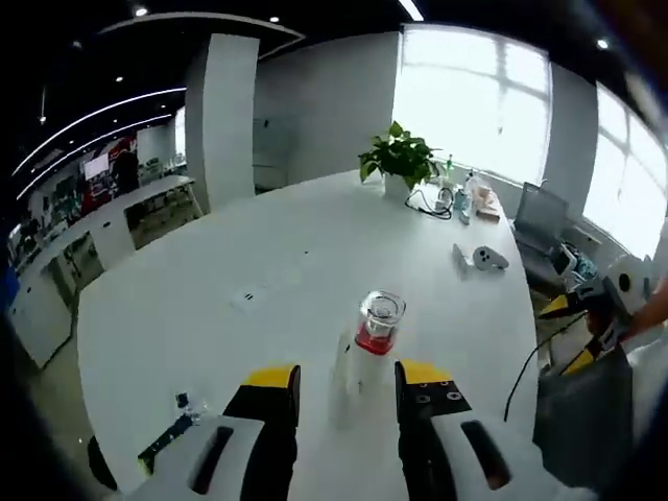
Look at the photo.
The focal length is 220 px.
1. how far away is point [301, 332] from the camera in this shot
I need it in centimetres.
That's 36.0 cm.
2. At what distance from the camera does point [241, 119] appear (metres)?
It's roughly 1.986 m from the lens.
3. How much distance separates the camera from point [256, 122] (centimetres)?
Estimated at 274.8 cm.
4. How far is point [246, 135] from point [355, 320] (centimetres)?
Estimated: 273.8 cm.
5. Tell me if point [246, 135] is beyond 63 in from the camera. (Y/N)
Y
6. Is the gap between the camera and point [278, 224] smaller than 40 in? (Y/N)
Y
